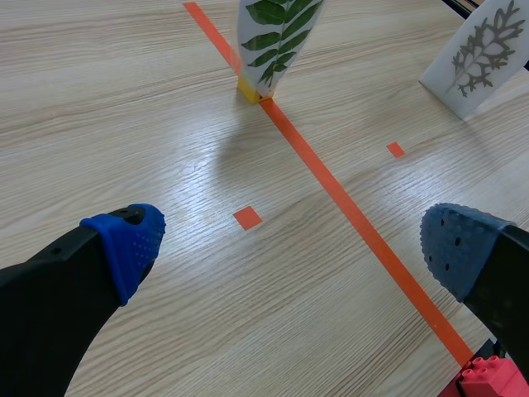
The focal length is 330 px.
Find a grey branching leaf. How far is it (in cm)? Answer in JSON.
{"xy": [488, 50], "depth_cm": 39.7}
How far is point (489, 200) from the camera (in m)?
0.38
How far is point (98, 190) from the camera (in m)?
0.28
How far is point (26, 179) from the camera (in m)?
0.28
